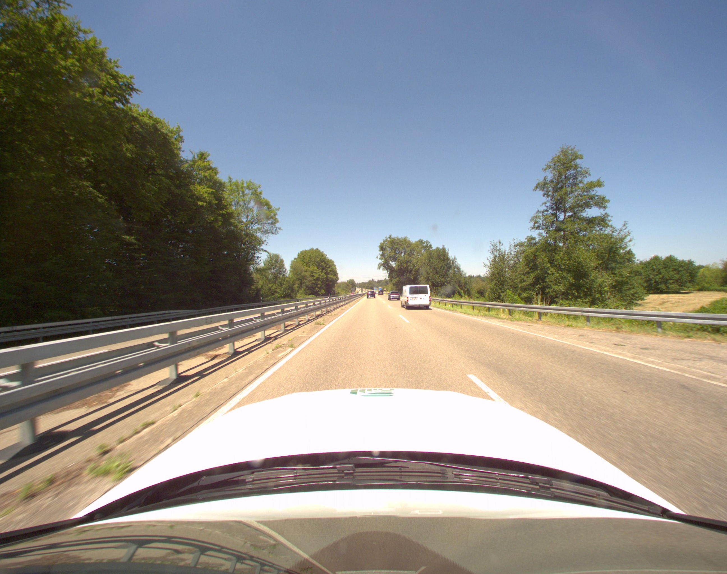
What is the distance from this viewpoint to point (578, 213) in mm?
32050

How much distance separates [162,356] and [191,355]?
28.7 inches

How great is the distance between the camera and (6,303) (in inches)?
460

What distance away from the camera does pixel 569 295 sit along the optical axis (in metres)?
19.7

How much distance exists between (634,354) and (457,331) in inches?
183

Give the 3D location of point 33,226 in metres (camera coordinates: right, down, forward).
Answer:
(-15.38, -2.68, 12.50)

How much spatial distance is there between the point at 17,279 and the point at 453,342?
63.7ft

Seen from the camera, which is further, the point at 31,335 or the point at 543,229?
the point at 543,229

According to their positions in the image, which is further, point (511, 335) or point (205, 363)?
point (511, 335)

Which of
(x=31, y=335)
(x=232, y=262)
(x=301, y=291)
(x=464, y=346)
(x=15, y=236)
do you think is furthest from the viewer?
(x=301, y=291)

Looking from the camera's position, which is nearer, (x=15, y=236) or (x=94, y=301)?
(x=15, y=236)

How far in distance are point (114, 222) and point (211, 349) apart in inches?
650

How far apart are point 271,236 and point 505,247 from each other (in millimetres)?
29562

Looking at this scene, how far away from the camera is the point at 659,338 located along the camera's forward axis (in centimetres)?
805

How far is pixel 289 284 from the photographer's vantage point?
181 feet

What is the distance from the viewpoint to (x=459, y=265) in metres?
46.7

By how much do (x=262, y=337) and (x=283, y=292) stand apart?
47.5 meters

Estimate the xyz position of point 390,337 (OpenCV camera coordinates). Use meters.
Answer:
(0.73, 1.70, 9.03)

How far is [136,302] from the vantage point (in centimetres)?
1905

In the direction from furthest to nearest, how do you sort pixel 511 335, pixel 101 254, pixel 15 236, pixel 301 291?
pixel 301 291 > pixel 101 254 > pixel 15 236 > pixel 511 335

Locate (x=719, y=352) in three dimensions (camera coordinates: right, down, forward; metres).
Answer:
(8.18, 1.54, 6.33)

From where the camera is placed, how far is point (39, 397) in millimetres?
2566

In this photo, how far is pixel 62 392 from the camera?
2.78m
